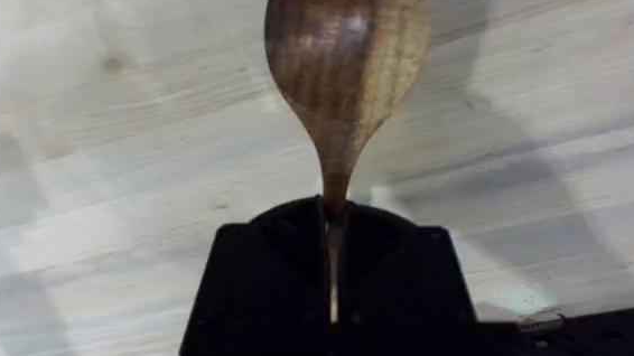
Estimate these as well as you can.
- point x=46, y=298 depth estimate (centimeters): 40.0
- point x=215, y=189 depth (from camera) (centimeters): 32.7
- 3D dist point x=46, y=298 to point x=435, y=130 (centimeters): 38.9
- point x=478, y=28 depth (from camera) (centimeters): 25.4
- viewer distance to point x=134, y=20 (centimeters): 27.8
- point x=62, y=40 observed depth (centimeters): 29.1
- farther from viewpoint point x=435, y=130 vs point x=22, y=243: point x=22, y=243
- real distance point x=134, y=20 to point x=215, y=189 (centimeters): 13.3
